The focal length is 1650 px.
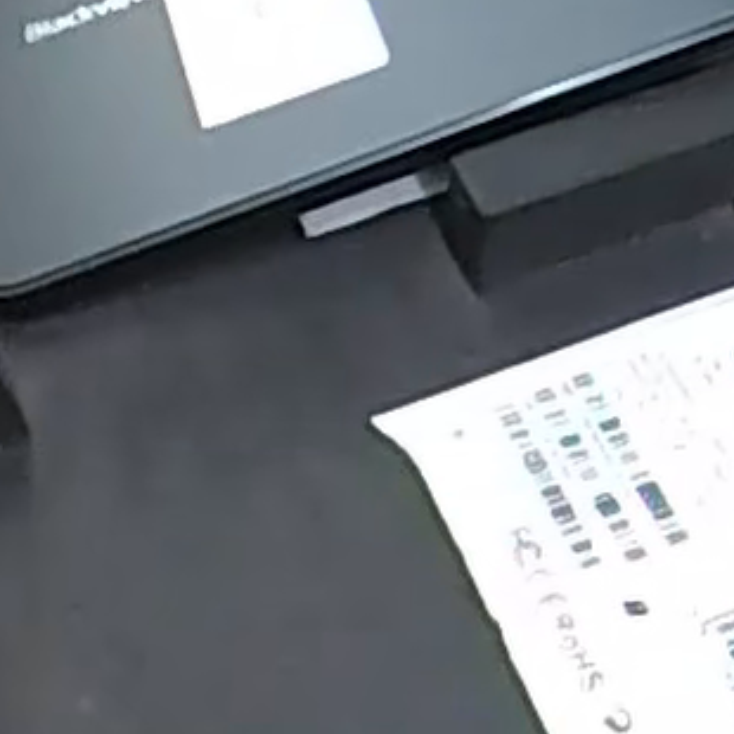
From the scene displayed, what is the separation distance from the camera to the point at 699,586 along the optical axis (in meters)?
0.261

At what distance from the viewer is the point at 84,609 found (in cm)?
26.2

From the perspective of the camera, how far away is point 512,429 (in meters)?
0.278

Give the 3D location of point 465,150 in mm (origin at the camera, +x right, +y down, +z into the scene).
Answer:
(17, -37, 285)

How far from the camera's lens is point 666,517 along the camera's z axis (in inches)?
10.57

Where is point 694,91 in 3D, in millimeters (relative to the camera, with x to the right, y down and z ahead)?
(57, -48, 288)

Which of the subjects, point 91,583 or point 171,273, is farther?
point 171,273

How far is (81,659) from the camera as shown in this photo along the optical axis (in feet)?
0.849

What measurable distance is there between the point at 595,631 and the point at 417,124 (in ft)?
0.296

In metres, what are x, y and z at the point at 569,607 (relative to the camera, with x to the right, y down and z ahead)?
(0.031, 0.036, 0.260)

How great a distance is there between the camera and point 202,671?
0.258 m

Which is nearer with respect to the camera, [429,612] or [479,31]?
[429,612]

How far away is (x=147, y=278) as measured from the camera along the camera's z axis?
0.298m

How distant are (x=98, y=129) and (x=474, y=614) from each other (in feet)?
0.369

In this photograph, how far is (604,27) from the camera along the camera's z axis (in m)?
0.291

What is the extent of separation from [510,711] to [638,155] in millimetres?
96

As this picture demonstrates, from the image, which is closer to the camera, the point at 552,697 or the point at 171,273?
the point at 552,697

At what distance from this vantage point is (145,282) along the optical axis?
11.74 inches

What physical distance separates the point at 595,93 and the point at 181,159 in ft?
0.243

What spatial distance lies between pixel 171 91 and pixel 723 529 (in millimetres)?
126

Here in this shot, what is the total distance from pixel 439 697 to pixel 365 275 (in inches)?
3.15
